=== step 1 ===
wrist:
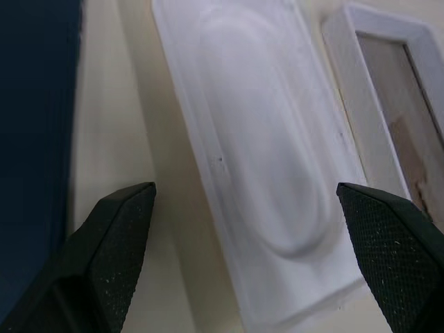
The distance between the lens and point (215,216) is 108 mm.
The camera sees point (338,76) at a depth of 174 mm.
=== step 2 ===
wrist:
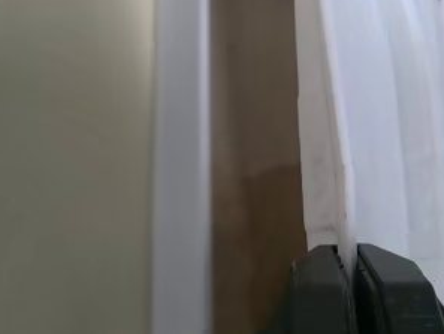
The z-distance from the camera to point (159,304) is 126 mm.
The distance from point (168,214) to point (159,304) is 19 mm.
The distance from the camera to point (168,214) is 131 mm.
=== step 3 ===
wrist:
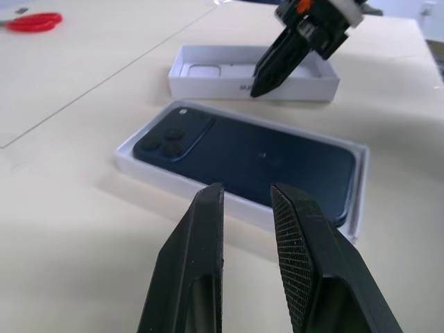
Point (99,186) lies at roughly 204 mm from the camera.
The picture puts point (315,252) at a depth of 61 mm.
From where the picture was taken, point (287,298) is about 78 mm away.
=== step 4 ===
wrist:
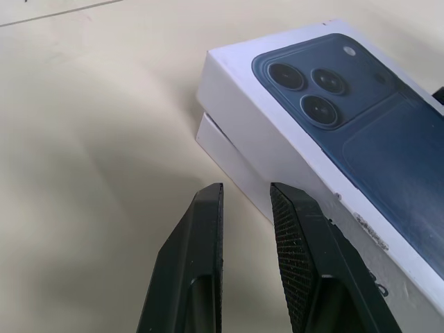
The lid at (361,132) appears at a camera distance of 102 mm.
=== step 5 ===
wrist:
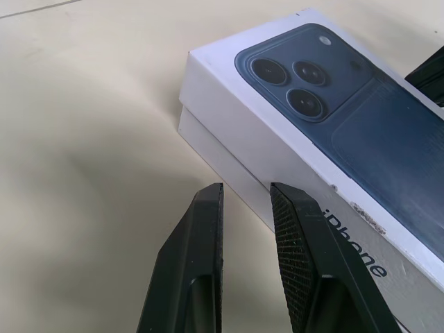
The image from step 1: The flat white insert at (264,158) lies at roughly 129 mm from the camera.
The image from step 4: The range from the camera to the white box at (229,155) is 123 mm.
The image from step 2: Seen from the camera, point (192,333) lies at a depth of 119 mm.
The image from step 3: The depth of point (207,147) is 203 mm.
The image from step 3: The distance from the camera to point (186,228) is 70 mm.
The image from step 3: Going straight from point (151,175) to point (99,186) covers 43 mm.
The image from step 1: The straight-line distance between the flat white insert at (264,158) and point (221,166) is 24 mm.
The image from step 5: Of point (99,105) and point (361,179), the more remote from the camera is point (99,105).
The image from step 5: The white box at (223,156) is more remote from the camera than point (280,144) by 29 mm.
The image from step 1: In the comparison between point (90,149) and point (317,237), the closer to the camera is point (90,149).
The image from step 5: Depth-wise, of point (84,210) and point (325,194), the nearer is point (325,194).
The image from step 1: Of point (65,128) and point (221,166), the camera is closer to point (65,128).
